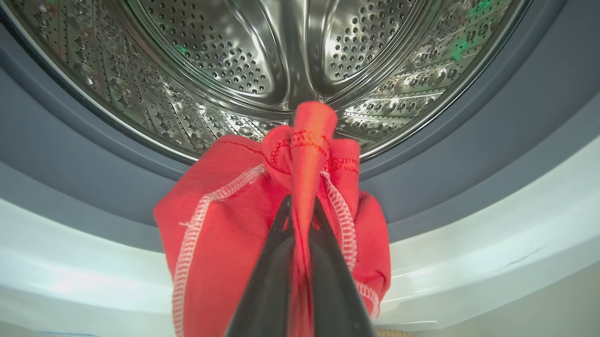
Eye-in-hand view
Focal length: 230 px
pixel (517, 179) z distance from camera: 0.115 metres.
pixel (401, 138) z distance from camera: 0.192 metres.
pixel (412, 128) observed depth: 0.189 metres.
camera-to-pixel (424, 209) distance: 0.145 metres.
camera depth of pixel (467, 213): 0.131 metres.
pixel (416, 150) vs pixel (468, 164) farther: Pixel (416, 150).
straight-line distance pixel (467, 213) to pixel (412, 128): 0.082 metres.
